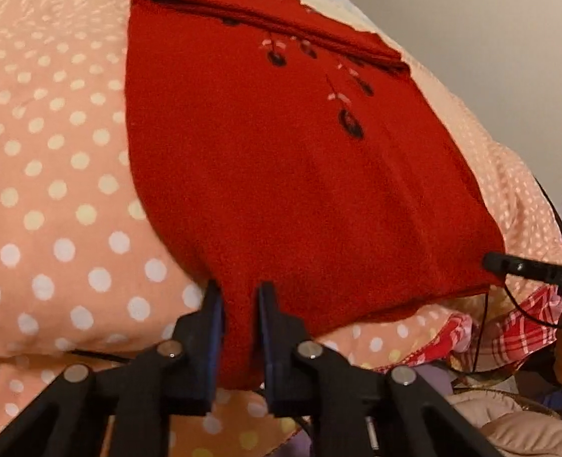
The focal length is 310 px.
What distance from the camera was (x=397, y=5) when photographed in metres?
1.328

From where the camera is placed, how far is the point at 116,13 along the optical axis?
0.195m

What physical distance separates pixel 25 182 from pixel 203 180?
0.085m

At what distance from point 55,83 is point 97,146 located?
0.205 ft

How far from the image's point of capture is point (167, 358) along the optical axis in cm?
7.3

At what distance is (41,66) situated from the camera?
130 mm

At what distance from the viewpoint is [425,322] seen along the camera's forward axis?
9.06 inches

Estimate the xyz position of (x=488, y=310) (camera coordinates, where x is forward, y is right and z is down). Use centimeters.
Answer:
(31.3, 26.3, 10.3)

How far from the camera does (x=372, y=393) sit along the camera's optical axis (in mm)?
71

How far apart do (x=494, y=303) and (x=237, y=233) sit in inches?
13.97

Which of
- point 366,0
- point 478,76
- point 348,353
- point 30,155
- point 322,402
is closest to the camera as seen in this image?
point 322,402

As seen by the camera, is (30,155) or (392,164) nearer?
(30,155)

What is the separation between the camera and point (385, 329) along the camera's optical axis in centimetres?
20.0

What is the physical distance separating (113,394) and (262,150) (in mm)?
142

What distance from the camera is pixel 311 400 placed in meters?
0.072

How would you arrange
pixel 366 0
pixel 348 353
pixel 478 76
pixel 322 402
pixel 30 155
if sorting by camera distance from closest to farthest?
pixel 322 402 < pixel 30 155 < pixel 348 353 < pixel 478 76 < pixel 366 0

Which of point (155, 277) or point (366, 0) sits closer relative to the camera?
point (155, 277)

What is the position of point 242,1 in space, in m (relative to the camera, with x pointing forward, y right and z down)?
(0.273, -0.034, -0.250)

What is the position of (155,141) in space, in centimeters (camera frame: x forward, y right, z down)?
(14.0, -6.2, -4.3)

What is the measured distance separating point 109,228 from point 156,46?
146 millimetres

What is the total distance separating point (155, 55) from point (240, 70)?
63 millimetres

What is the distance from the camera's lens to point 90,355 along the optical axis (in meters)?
0.107

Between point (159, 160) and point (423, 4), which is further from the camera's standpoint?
point (423, 4)
